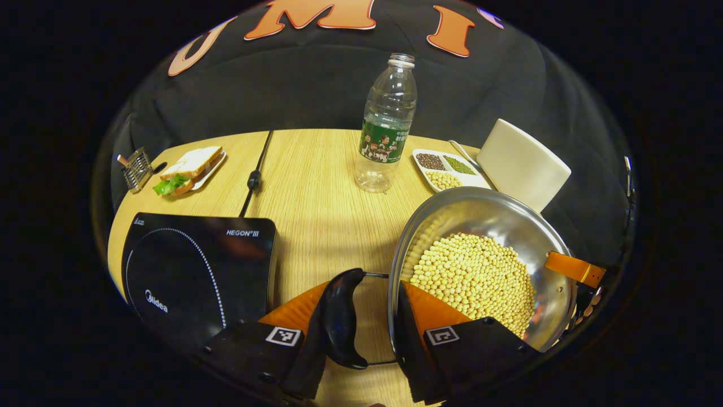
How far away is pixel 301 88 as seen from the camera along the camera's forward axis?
35.2 centimetres

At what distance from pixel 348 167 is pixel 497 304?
0.996 ft

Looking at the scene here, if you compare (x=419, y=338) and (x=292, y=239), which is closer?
(x=419, y=338)

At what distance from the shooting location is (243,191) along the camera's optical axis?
21.2 cm

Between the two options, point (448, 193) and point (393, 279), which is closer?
point (393, 279)

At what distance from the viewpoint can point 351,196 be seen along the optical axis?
0.235m

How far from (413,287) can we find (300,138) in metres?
0.367

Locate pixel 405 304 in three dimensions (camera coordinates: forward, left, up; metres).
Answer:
(0.090, -0.026, -0.066)

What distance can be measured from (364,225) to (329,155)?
169 mm

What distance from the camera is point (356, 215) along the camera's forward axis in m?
0.215

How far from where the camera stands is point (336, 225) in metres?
0.201

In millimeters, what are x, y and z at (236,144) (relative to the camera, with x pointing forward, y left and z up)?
(309, 279, 155)

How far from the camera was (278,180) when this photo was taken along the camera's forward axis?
240mm

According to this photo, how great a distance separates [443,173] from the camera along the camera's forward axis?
28.6cm

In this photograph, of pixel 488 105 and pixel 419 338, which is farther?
pixel 488 105

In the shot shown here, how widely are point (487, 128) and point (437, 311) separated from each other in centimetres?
71.2

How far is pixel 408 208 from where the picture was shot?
23.7 cm
